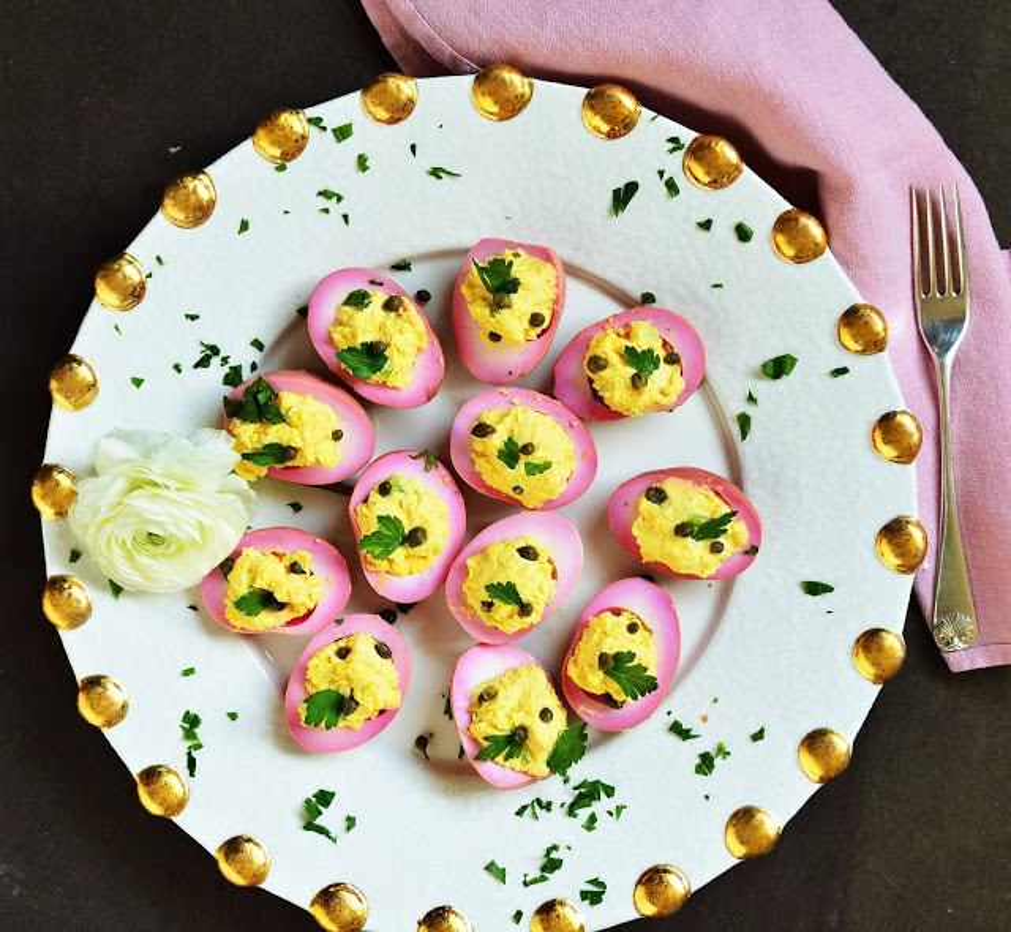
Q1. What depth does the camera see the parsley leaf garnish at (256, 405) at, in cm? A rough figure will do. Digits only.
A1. 58

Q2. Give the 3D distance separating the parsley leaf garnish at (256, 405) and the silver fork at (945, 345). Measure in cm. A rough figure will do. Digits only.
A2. 26

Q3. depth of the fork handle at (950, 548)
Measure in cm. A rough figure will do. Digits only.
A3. 61

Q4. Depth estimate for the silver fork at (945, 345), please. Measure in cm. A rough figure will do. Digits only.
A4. 61

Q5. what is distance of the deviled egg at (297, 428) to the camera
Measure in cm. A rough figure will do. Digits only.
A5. 57

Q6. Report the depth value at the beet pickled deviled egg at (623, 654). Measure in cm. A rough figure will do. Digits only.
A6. 57

